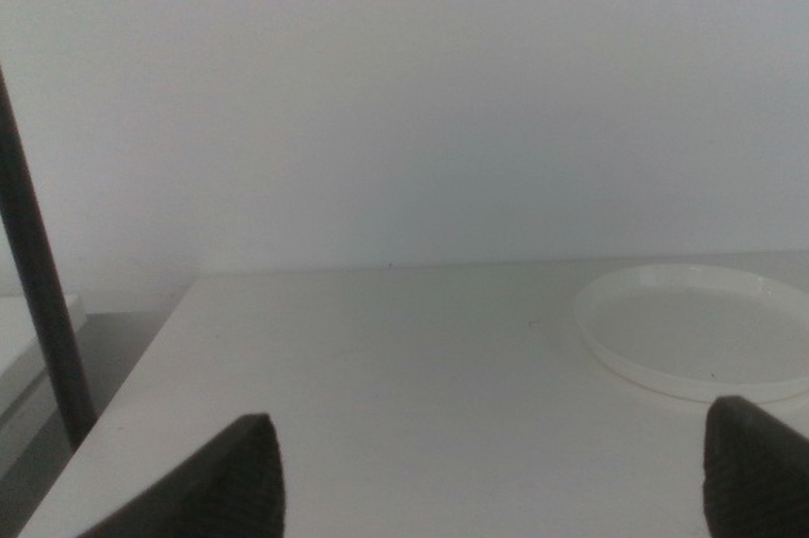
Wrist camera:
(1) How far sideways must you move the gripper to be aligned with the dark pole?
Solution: 0.26m to the left, approximately.
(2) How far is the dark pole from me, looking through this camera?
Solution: Approximately 0.40m.
